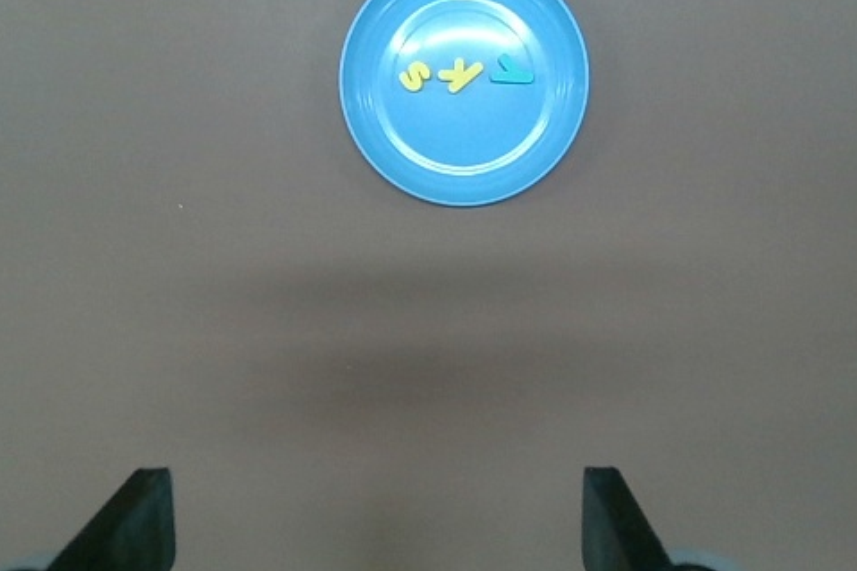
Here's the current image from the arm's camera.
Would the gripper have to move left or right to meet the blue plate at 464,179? right
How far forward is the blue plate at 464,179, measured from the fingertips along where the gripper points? about 42 cm
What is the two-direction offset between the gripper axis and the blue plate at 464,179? right by 4 cm, then up by 6 cm
